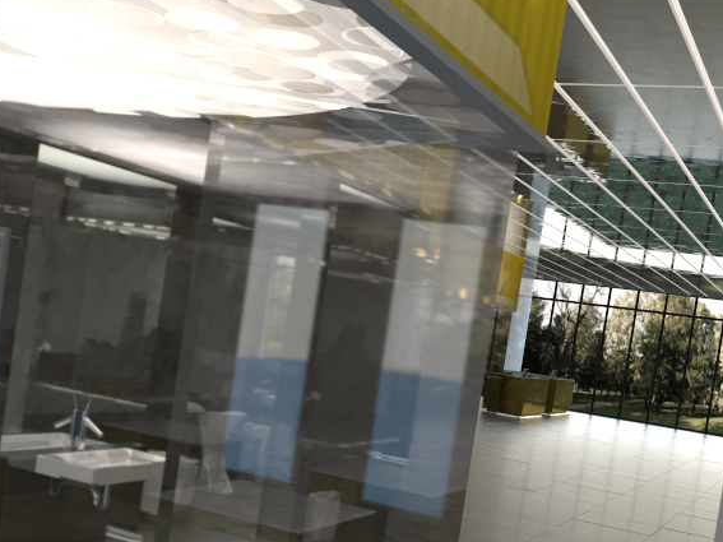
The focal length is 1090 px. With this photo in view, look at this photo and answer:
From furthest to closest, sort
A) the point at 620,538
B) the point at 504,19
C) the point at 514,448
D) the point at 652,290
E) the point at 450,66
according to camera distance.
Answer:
the point at 652,290 → the point at 514,448 → the point at 620,538 → the point at 504,19 → the point at 450,66

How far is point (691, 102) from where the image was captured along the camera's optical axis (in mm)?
14221

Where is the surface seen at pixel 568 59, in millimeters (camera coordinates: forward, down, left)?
(12809, -2320, -2254)

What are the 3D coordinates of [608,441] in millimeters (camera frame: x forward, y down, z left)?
(36399, 5582, -7871)

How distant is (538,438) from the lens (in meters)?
33.6

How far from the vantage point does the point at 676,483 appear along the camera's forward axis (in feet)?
86.7

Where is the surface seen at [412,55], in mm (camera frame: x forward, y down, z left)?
(4912, -929, -213)

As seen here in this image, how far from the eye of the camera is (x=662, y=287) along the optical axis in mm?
47830

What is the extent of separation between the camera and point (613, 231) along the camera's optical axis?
29.3m

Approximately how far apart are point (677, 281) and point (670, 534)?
26191mm

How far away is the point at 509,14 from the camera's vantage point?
5910 mm

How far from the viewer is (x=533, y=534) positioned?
16.0 metres

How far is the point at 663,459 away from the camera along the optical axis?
3272 centimetres

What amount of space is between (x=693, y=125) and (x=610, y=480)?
11546mm

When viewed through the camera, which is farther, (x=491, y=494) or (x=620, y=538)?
(x=491, y=494)

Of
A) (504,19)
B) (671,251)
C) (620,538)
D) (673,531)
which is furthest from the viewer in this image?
(671,251)

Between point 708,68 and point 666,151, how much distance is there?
16.7 feet

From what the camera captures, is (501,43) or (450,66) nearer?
(450,66)

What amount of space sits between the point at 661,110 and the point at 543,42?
28.6ft

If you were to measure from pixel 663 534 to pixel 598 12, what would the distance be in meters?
10.1

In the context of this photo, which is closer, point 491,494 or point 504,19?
point 504,19

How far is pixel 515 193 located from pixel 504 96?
18548mm

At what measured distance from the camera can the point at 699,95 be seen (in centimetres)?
1379
